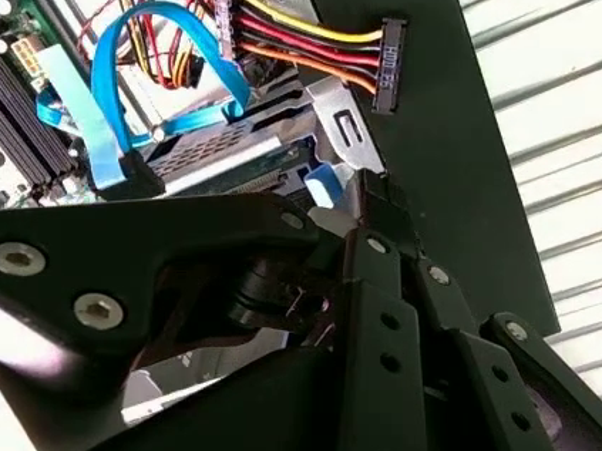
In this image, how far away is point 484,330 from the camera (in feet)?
0.385

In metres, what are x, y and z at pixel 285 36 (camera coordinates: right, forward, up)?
(-0.004, 0.156, 0.052)

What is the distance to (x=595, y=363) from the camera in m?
0.431

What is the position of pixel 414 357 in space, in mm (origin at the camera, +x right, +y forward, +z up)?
(18, 86, -21)

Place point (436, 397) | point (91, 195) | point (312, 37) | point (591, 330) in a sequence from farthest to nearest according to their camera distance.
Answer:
point (591, 330) > point (91, 195) > point (312, 37) > point (436, 397)

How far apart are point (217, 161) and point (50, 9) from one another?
17.9 cm

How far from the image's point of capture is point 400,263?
0.129m

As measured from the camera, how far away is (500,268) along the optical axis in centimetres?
18.9

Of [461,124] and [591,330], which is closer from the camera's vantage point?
[461,124]

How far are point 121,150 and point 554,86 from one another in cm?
27.8

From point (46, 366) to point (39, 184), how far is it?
31.7cm

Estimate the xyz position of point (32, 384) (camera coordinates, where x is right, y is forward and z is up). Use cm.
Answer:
(-3.4, 7.1, -2.0)

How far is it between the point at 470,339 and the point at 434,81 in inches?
3.48

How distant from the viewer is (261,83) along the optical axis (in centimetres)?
28.1

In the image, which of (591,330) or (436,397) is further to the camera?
(591,330)

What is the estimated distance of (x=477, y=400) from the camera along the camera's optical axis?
8.5 cm

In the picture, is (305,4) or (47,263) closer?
(47,263)

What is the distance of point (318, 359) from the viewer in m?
0.089

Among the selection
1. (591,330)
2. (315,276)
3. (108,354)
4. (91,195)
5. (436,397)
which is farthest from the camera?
(591,330)

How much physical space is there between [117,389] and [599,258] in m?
0.388

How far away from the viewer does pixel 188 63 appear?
0.882ft

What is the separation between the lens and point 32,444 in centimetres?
6.6

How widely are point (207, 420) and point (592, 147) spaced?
0.346 m
